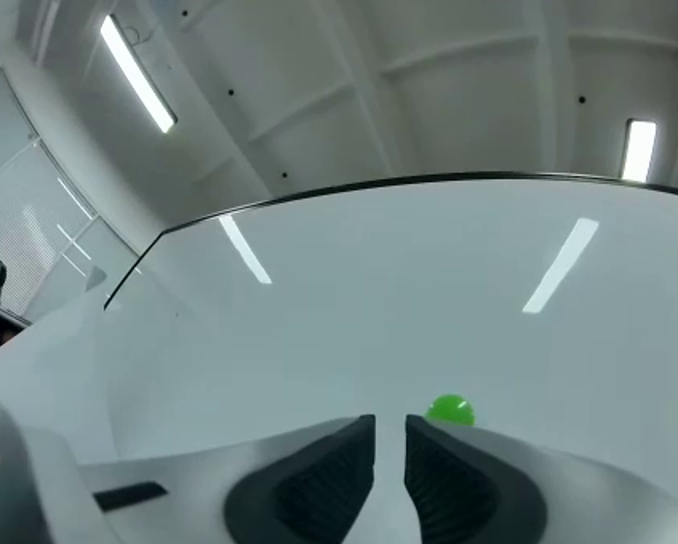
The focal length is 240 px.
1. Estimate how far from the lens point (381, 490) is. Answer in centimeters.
11.1 cm
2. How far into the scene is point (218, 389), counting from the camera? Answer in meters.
0.213 m
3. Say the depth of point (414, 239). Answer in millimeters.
262 mm
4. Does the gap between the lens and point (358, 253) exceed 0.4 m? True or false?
false
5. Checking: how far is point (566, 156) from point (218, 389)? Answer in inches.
116.5 in
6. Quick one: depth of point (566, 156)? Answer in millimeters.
1608 mm
